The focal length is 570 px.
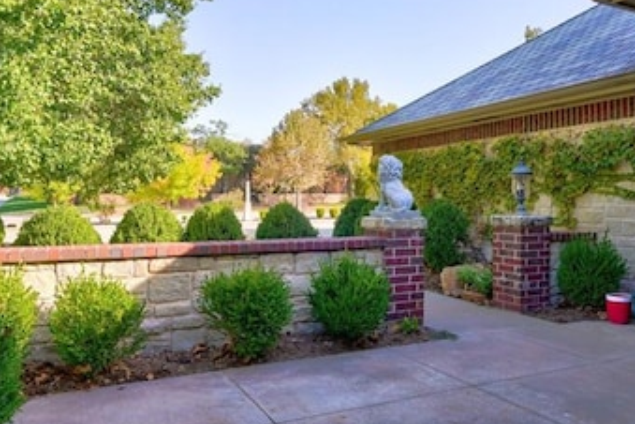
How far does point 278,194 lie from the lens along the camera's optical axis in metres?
34.4

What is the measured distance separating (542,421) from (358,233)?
6.46 meters

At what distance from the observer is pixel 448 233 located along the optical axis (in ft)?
31.1

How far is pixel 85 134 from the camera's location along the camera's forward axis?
967cm

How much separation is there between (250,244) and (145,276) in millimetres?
938

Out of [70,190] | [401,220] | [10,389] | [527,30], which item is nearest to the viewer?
[10,389]

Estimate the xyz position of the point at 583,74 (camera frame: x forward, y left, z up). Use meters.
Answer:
(7.93, -3.76, 1.94)

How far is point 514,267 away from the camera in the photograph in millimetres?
7063

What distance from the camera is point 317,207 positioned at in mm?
31145

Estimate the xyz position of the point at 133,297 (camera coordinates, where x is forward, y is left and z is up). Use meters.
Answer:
(4.66, 1.49, -0.69)

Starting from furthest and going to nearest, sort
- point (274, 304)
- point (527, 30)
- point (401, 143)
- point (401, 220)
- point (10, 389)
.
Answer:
point (527, 30) → point (401, 143) → point (401, 220) → point (274, 304) → point (10, 389)

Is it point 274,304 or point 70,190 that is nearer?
point 274,304

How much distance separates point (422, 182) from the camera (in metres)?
11.2

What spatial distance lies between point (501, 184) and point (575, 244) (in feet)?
8.00

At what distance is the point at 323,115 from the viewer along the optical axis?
37.4m

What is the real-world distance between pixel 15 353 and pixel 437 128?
890cm

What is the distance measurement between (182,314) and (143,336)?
483mm

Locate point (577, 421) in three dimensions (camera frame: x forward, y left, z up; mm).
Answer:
(3538, -1632, -1306)

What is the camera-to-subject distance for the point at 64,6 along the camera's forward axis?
7679mm

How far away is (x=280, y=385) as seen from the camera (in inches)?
169

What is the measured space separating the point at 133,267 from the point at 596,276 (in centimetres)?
537

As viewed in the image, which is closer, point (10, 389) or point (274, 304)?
point (10, 389)

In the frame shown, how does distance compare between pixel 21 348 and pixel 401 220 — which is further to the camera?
pixel 401 220
